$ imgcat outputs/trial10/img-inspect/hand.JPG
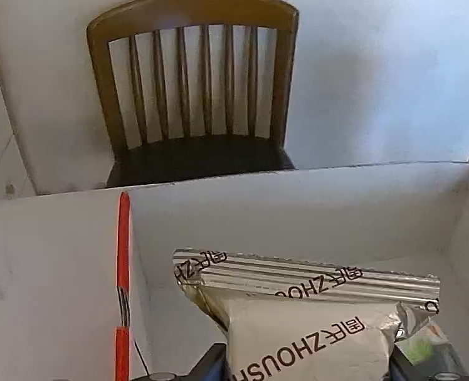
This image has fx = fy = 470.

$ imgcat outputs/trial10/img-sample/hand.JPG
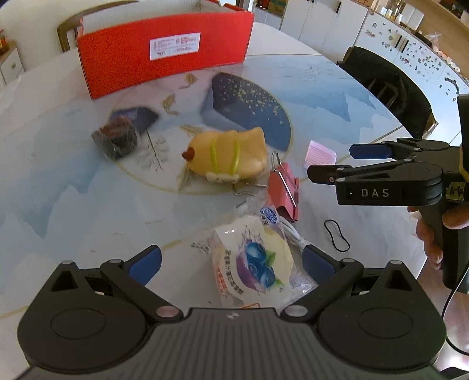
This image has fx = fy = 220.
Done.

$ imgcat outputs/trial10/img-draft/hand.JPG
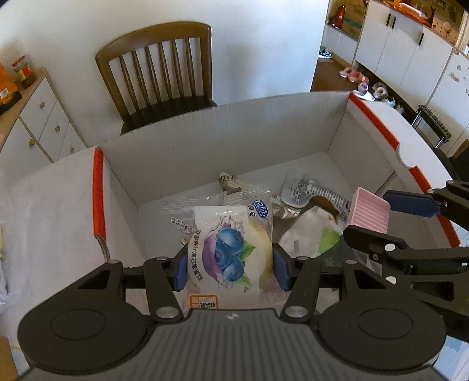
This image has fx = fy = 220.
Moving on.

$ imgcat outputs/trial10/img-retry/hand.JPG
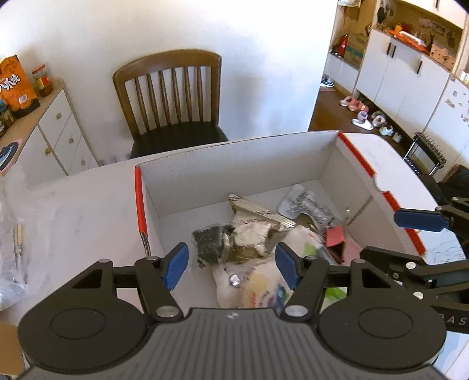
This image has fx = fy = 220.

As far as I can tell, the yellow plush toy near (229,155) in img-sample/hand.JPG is 18 centimeters from the camera.
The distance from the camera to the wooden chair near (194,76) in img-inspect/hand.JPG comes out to 108 centimeters.
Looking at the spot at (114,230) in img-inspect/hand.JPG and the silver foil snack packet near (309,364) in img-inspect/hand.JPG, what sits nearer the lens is the silver foil snack packet near (309,364) in img-inspect/hand.JPG.
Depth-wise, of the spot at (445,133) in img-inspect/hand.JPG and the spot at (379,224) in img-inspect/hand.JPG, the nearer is the spot at (379,224) in img-inspect/hand.JPG.
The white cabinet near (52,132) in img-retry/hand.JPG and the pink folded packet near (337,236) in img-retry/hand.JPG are 90 centimeters apart.
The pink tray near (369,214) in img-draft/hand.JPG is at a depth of 15 centimeters.
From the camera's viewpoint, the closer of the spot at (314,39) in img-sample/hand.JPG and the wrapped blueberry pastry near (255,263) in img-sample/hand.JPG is the wrapped blueberry pastry near (255,263) in img-sample/hand.JPG.
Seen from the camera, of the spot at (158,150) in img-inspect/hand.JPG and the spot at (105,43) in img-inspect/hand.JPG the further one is the spot at (158,150) in img-inspect/hand.JPG.
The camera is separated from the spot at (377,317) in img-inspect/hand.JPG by 13 centimeters.
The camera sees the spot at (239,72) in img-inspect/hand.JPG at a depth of 107 centimeters.
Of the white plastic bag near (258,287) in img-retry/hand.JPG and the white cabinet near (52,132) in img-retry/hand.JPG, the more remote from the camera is the white cabinet.
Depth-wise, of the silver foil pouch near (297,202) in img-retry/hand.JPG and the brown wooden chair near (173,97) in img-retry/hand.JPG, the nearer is the silver foil pouch.
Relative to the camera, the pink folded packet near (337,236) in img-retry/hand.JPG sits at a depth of 26 centimeters.
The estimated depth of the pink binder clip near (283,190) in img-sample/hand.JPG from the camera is 19 centimeters.
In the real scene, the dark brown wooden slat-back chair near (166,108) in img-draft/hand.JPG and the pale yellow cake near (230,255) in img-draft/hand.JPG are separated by 89 centimeters, point to point.
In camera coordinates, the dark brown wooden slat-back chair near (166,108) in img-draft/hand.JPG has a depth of 86 centimeters.
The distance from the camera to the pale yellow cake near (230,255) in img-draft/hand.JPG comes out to 12 centimeters.
